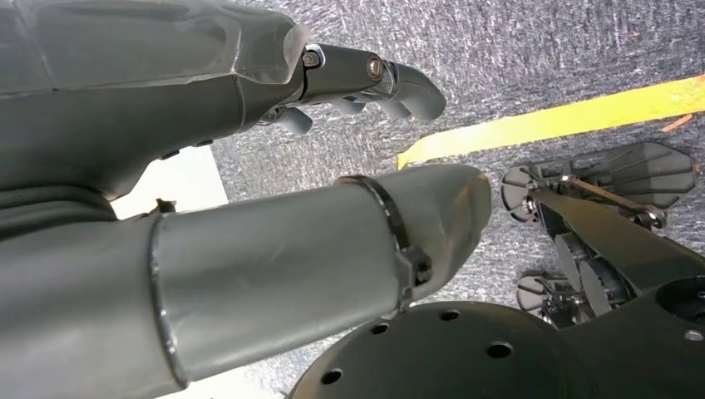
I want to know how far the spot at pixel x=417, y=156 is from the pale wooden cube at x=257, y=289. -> Pale wooden cube not visible.
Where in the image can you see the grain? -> Can't see any grain.
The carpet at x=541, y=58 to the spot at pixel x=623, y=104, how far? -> 10.8 centimeters.
